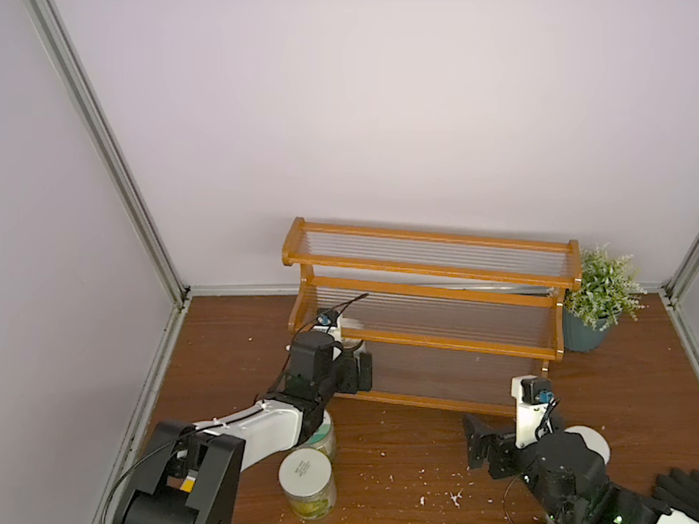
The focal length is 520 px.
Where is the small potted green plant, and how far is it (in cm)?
(609, 294), 98.1 cm
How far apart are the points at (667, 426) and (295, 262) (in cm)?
76.5
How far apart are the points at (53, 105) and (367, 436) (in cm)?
78.7
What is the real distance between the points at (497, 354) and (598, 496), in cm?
36.6
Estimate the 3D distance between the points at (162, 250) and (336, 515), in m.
0.70
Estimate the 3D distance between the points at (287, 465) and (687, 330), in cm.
95.7
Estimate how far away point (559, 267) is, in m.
0.93
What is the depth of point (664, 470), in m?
0.94
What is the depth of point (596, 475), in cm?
56.8
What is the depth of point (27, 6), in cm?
77.8
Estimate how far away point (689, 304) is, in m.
1.23
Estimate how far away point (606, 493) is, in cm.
61.0
